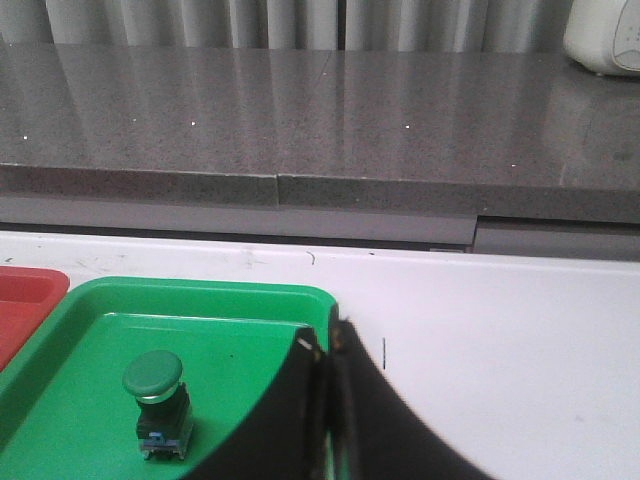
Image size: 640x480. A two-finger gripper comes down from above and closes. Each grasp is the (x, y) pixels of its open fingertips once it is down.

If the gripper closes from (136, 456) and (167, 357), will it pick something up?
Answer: Yes

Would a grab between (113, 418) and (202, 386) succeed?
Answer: Yes

